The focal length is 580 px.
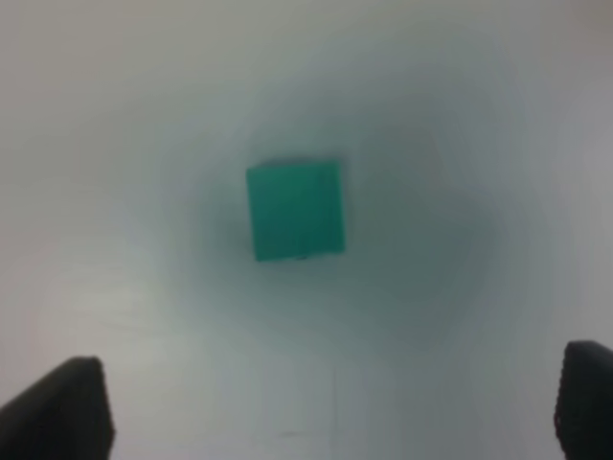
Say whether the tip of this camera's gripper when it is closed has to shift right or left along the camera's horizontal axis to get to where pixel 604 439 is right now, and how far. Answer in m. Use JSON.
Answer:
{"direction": "right", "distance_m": 0.049}

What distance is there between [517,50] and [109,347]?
257 mm

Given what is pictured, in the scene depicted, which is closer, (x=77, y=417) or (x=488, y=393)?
(x=77, y=417)

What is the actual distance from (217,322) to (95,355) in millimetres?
60

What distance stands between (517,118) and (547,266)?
0.262ft

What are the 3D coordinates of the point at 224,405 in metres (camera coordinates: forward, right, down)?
(0.288, -0.040, 0.085)

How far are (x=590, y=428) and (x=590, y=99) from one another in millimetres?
251

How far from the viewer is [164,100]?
0.931 feet

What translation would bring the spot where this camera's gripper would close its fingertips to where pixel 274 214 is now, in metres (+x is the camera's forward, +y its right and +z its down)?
(0.131, -0.018, -0.039)

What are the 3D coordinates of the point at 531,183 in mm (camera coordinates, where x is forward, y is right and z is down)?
(307, 120, -26)

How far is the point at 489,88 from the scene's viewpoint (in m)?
0.30

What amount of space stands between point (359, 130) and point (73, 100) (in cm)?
14.0

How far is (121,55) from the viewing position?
28.1 centimetres

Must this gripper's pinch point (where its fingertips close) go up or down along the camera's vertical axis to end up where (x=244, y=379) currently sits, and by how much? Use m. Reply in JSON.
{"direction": "down", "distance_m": 0.042}

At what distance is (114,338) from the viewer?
28.1cm

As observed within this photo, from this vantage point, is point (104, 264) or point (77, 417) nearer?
point (77, 417)

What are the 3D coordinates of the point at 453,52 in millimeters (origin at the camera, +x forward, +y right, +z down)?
(301, 77, -94)

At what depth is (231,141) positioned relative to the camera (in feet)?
0.94

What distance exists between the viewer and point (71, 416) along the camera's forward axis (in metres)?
0.10

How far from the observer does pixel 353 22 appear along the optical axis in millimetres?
295

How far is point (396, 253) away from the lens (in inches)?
11.74

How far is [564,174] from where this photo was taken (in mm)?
309

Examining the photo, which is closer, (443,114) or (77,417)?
(77,417)

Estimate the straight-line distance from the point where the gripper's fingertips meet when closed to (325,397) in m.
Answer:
0.18

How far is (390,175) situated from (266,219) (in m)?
0.08
